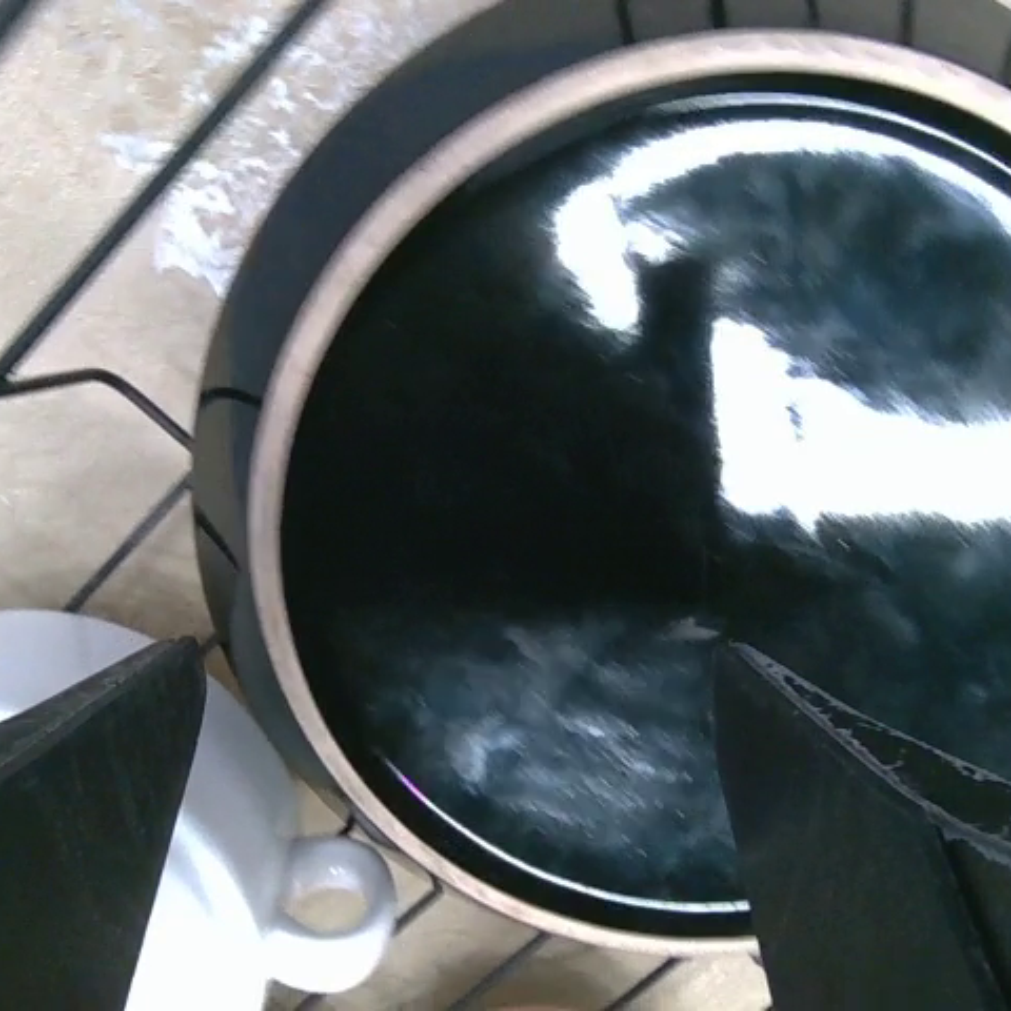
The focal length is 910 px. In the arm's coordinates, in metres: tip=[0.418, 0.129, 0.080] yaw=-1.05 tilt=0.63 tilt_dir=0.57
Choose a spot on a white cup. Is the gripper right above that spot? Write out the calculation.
White cup: pixel (224, 843)
Going straight down, the gripper lands at: (461, 622)
Error right in the picture: about -0.040 m
Error up in the picture: about -0.034 m
Picture right, in the arm's axes = (cos(yaw), sin(yaw)) = (cos(-1.05), sin(-1.05)) = (0.498, -0.867)
Picture up, in the arm's axes = (-sin(yaw), cos(yaw)) = (0.867, 0.498)
Move = error right * picture right + error up * picture up = -0.040 * (0.498, -0.867) + (-0.034) * (0.867, 0.498) = (-0.049, 0.018) m
Target = tip + move = (0.418, 0.129) + (-0.049, 0.018) = (0.369, 0.147) m
Distance to move = sqrt((-0.049)^2 + 0.018^2) = 0.052 m
Lined up (within 0.02 m)? 0.052 >= 0.02, so no
